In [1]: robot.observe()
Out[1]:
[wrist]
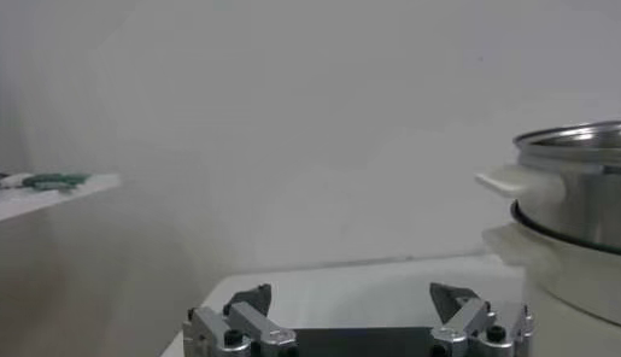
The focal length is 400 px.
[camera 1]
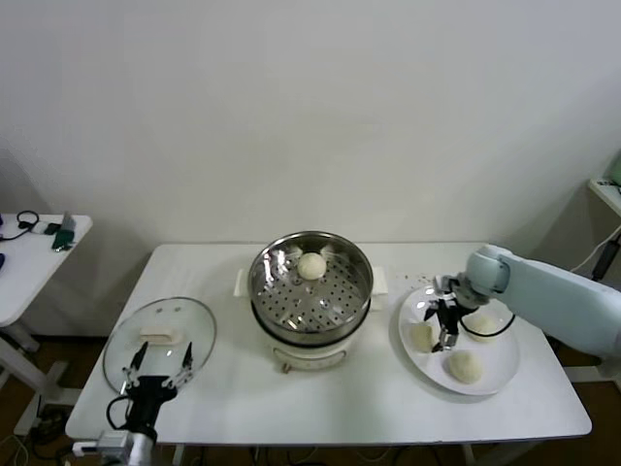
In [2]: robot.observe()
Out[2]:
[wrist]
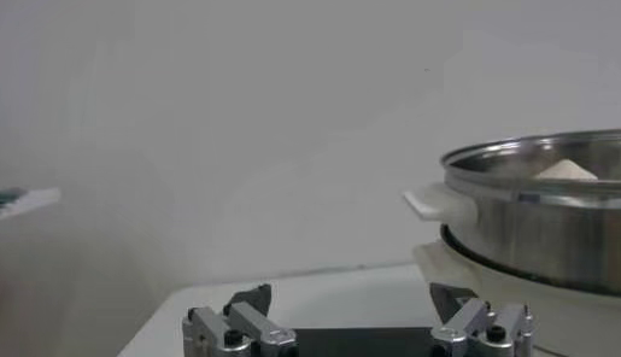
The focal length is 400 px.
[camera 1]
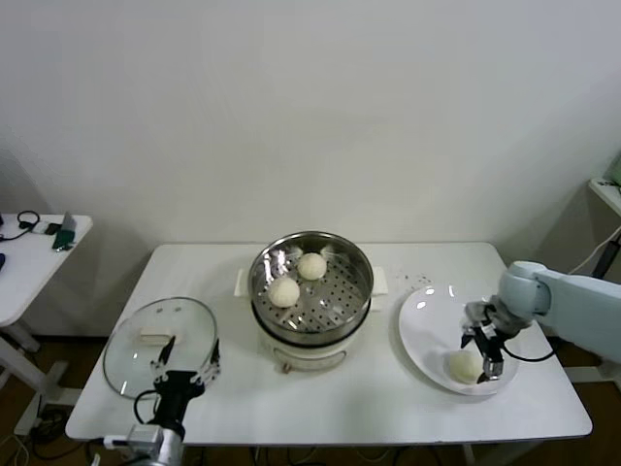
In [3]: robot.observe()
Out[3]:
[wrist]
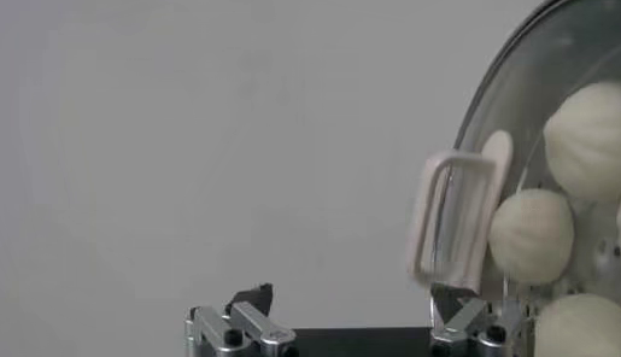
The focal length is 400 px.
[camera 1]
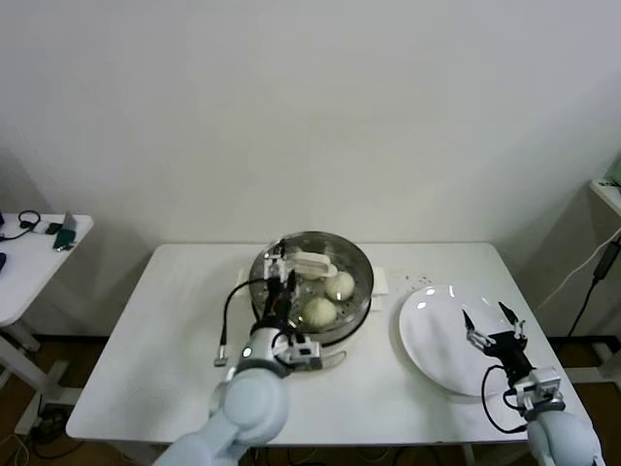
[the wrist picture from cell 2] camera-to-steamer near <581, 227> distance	23.6 cm
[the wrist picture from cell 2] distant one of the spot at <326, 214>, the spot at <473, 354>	The spot at <326, 214>
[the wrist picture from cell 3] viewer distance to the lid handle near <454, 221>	36.6 cm
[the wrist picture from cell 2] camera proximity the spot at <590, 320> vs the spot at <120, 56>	The spot at <590, 320>
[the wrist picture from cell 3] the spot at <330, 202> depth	56.4 cm
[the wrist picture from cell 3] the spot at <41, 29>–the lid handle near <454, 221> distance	59.9 cm
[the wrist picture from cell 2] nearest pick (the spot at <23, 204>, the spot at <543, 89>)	The spot at <23, 204>
